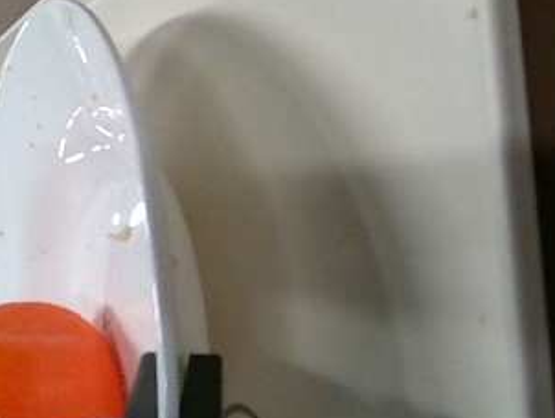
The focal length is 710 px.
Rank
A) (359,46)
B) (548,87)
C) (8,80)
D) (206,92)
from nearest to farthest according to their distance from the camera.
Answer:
(548,87)
(359,46)
(206,92)
(8,80)

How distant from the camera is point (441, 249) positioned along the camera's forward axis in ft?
0.439

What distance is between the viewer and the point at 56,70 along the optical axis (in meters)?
0.223

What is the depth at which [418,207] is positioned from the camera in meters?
0.137

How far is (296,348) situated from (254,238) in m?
0.029

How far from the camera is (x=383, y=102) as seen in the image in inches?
5.57

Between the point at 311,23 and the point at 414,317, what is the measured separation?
0.066 metres

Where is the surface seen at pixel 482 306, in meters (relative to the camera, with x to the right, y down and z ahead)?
(0.036, 0.017, 0.128)

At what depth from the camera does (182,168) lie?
209 millimetres

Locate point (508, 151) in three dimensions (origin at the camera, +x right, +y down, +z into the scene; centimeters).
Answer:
(3.6, -0.9, 11.4)

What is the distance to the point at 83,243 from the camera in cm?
24.3

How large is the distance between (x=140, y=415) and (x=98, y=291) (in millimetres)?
103

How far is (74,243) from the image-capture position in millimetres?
249

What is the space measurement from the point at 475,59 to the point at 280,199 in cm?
6.3

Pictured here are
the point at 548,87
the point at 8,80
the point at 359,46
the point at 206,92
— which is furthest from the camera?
the point at 8,80

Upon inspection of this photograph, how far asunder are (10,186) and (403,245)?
176 millimetres

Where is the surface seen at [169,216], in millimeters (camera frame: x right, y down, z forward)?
(-25, 2, 163)

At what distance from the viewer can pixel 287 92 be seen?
165mm

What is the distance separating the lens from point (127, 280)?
21.5cm

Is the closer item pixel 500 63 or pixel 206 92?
pixel 500 63

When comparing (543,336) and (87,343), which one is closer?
(543,336)

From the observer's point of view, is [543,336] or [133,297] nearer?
[543,336]

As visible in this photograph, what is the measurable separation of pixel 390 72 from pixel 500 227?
1.50 inches
